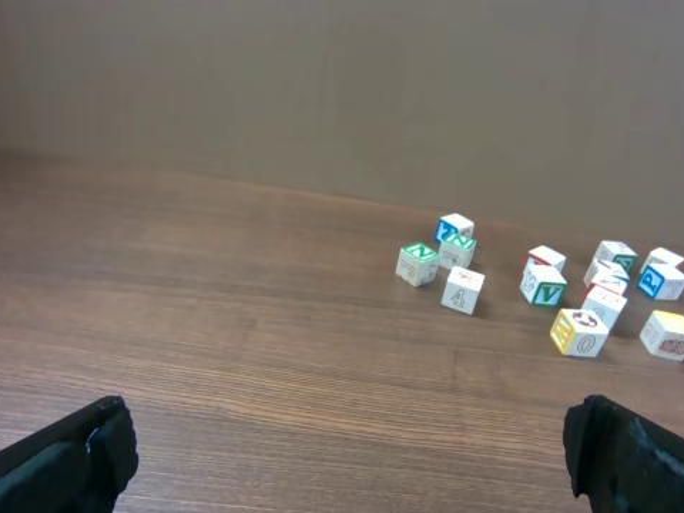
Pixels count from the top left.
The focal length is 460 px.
width of the green-faced cube at x=418, y=261? Measure in m. Just the number.
=> 0.039
